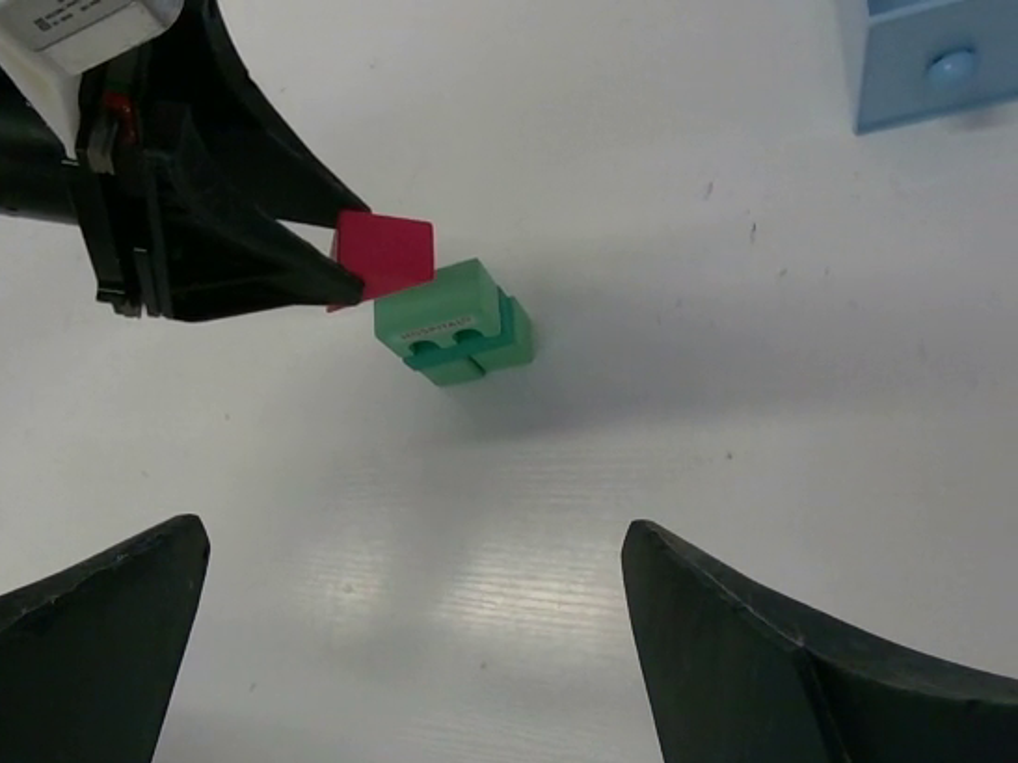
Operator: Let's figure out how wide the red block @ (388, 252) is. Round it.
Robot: It measures about 0.04 m.
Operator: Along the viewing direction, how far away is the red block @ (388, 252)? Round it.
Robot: Maybe 0.31 m.
